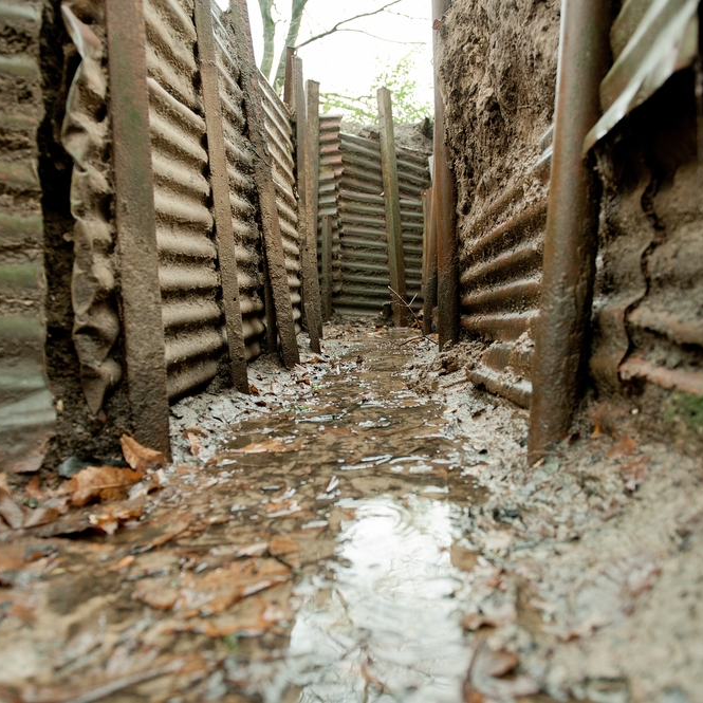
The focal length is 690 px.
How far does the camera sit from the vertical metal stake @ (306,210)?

428 cm.

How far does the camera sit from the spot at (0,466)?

180 cm.

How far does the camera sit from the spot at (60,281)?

190 cm.

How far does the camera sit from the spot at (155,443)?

201 cm.

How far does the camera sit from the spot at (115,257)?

198 cm.

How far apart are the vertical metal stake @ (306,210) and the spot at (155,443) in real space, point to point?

255 cm.

